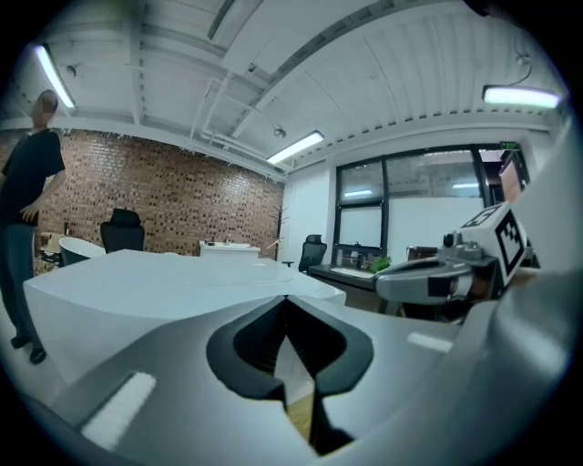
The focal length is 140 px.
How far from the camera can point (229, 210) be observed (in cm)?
260.9

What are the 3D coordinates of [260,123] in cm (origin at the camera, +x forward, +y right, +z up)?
(197.7, -50.1, 185.6)

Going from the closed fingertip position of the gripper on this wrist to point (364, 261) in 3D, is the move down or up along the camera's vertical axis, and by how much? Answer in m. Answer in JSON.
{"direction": "down", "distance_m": 0.484}

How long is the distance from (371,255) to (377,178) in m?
1.383

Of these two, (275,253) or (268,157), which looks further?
(275,253)

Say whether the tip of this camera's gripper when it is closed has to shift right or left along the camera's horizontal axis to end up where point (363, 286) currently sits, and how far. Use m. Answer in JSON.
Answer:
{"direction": "right", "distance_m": 0.605}

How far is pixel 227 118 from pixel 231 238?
2.226m

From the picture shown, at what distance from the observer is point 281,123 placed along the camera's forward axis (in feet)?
6.480

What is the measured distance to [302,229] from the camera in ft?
9.735

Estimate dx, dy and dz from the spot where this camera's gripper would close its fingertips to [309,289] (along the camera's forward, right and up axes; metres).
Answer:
(0.091, 0.023, -0.037)

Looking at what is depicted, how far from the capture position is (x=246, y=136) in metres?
2.308

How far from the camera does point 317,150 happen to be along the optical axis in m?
2.673

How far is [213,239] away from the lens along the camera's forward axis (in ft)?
7.870

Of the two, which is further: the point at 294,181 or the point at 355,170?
the point at 294,181

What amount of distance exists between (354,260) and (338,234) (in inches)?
23.97

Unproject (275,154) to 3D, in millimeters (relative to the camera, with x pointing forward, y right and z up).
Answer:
(2238, -243, 1364)

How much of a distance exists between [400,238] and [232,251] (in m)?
2.793

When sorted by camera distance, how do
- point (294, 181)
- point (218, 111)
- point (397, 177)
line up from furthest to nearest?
1. point (294, 181)
2. point (397, 177)
3. point (218, 111)

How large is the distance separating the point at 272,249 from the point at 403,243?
8.789ft

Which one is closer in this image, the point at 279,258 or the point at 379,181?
the point at 379,181

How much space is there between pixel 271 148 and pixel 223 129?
1054 millimetres

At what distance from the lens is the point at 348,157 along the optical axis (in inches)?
94.87

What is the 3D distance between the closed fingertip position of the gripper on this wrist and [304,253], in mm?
2476

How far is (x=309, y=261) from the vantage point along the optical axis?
2437 millimetres

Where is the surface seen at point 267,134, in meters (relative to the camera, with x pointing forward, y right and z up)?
(2.261, -0.413, 1.833)

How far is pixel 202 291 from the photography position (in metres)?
0.152

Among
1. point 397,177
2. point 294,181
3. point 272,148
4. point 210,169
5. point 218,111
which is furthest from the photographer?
point 294,181
